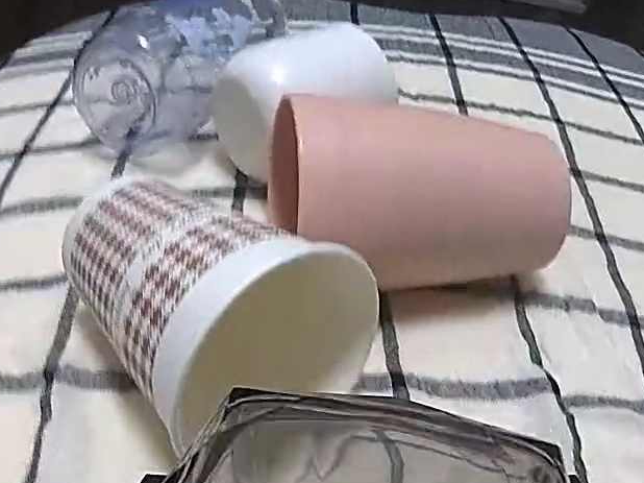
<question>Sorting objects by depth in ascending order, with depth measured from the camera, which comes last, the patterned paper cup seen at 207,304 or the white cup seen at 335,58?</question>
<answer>the white cup</answer>
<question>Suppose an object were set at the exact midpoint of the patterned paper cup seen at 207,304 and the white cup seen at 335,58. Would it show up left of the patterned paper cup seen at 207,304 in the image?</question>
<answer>no</answer>
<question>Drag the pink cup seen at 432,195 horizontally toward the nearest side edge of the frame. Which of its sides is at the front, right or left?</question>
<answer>right</answer>
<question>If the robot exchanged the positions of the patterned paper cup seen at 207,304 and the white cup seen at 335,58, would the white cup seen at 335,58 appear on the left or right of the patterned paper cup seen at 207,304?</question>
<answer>left</answer>
